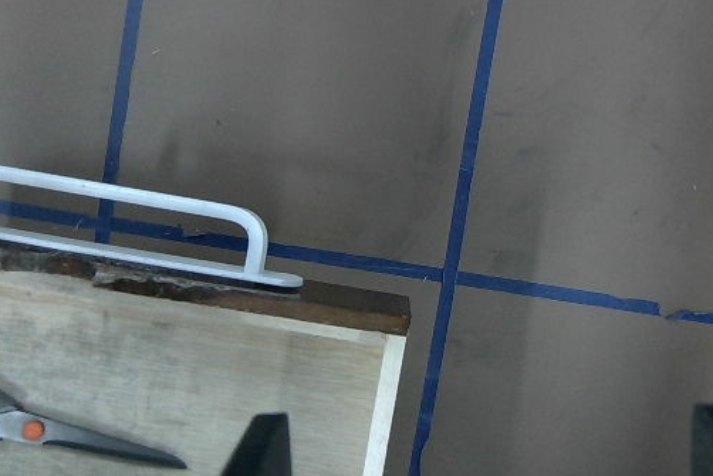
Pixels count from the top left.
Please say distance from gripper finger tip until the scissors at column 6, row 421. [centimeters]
30.6 cm
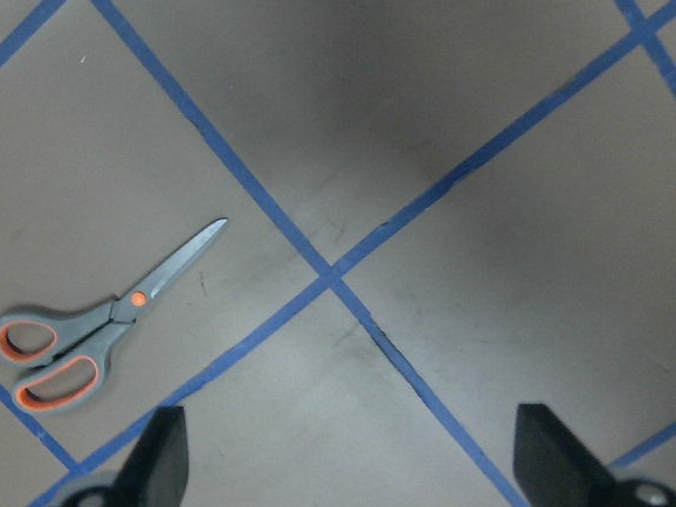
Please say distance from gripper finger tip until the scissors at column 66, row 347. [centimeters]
29.3 cm
